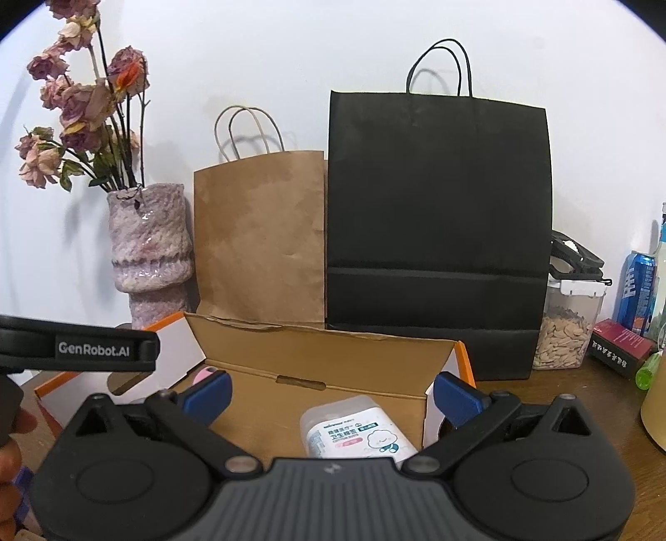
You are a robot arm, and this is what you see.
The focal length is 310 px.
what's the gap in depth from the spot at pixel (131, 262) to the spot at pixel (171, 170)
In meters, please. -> 0.082 m.
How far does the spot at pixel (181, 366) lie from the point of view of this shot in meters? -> 0.325 m.
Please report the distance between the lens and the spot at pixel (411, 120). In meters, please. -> 0.273 m.
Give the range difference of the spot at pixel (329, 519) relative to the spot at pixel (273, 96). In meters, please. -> -0.331 m.
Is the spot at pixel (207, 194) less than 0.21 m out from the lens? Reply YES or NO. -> NO.
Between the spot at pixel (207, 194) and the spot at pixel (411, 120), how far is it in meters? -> 0.285 m.
